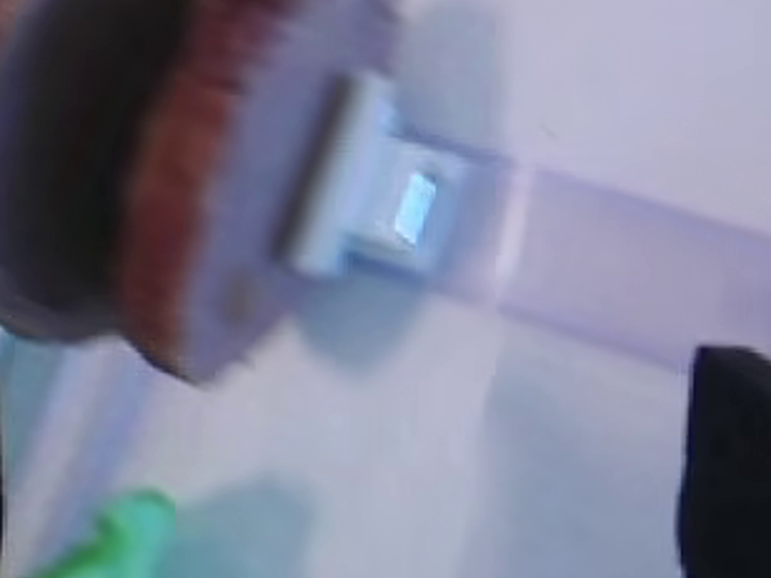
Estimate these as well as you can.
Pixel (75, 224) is 69 mm above the work surface.
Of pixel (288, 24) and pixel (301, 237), pixel (301, 237) is lower.
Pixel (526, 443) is 0 mm above the work surface.
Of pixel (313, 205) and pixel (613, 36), pixel (613, 36) is lower.
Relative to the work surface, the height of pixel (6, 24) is 97 mm.
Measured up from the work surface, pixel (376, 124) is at 49 mm.
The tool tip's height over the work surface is 139 mm.
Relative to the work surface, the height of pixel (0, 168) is 84 mm.
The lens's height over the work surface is 260 mm.
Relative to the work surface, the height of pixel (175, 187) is 93 mm.
